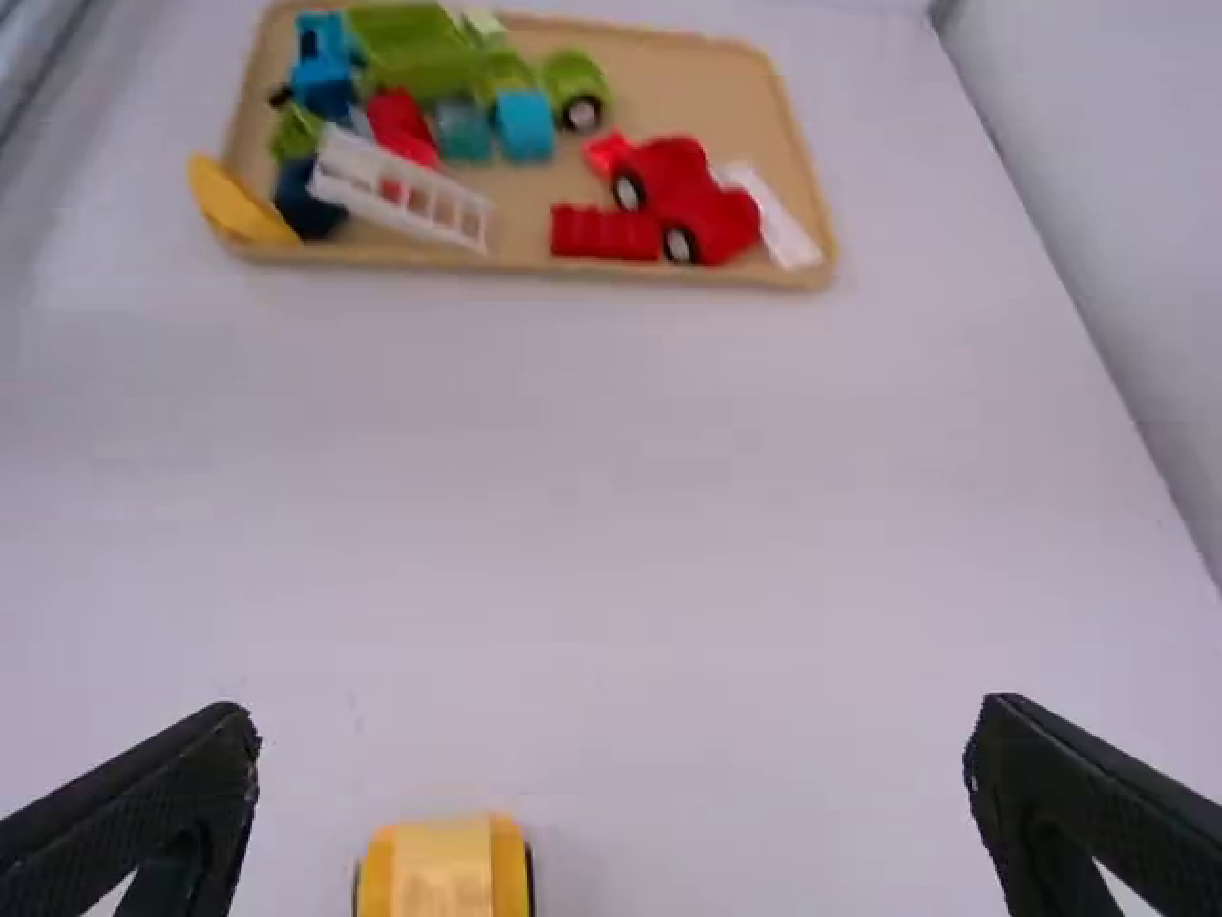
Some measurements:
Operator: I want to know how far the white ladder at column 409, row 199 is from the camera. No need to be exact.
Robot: 43 cm
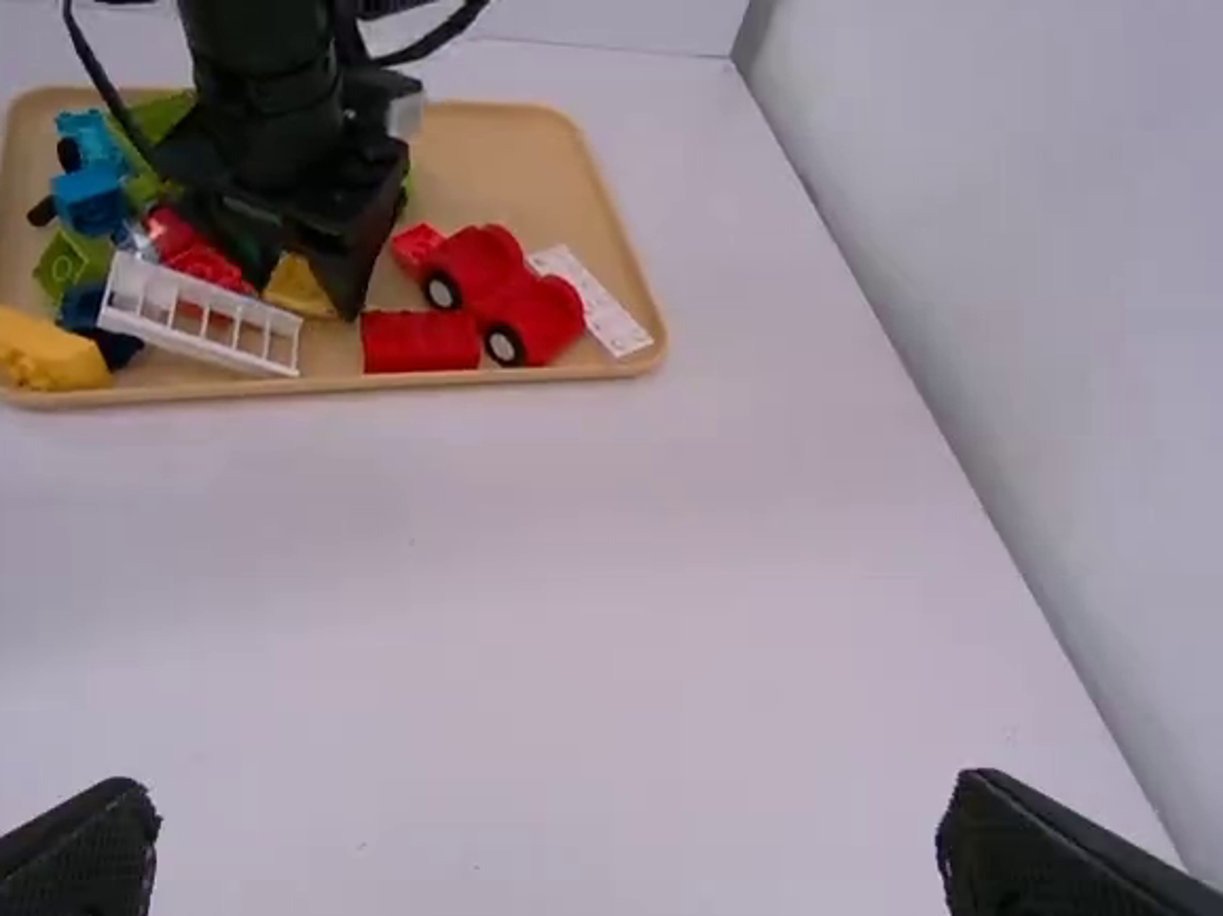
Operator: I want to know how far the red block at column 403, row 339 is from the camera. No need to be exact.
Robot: 46 cm
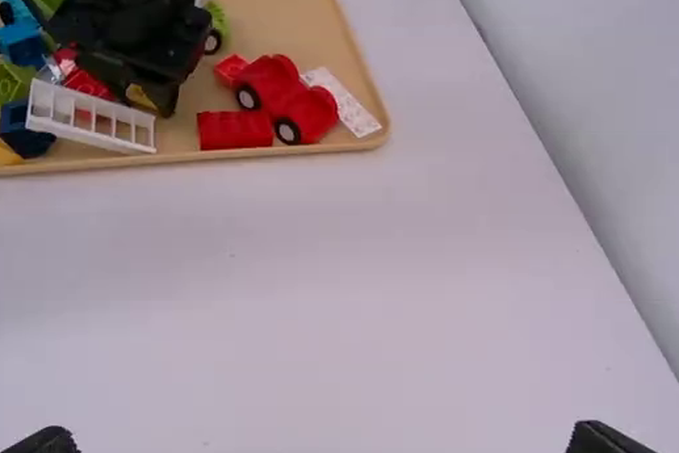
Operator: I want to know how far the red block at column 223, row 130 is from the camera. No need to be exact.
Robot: 45 cm
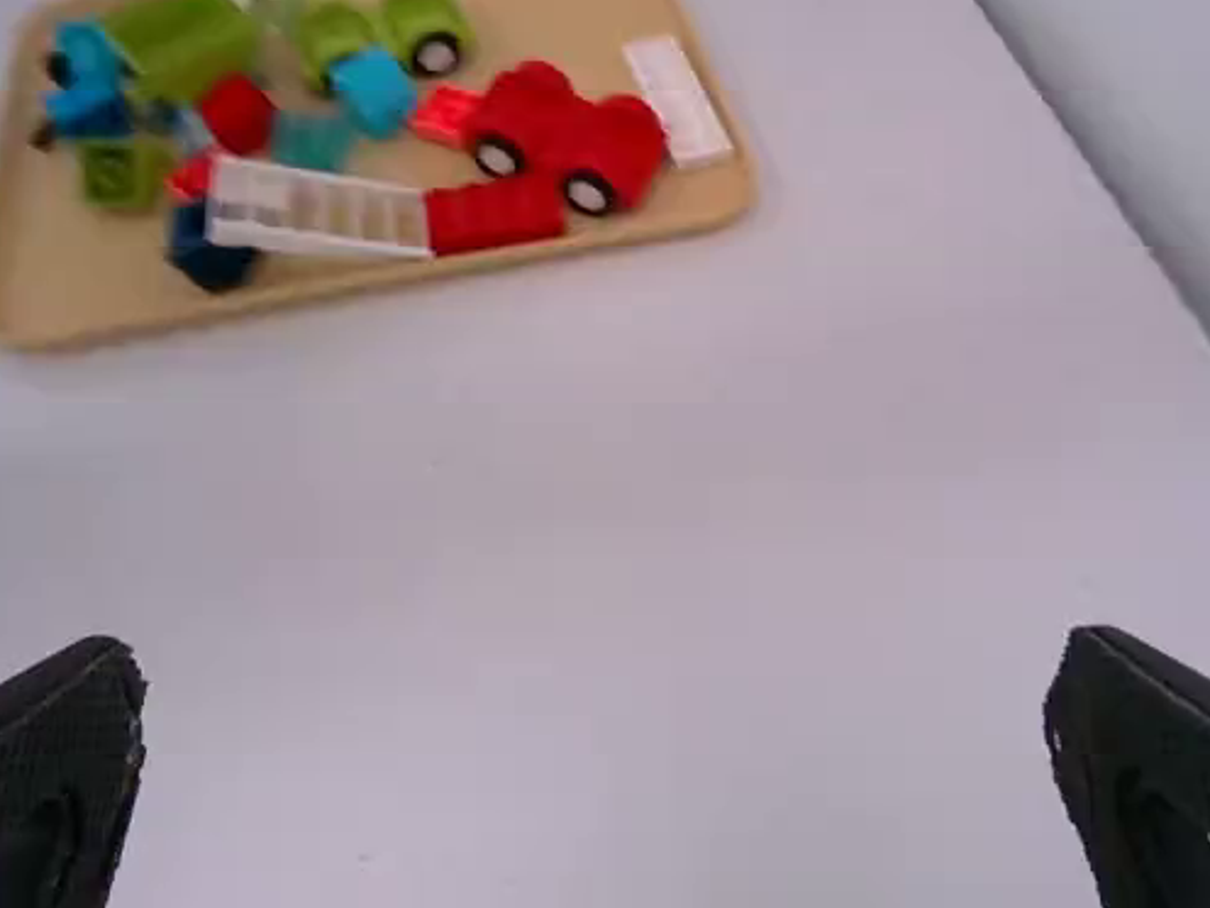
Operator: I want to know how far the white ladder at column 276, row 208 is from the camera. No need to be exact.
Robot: 44 cm
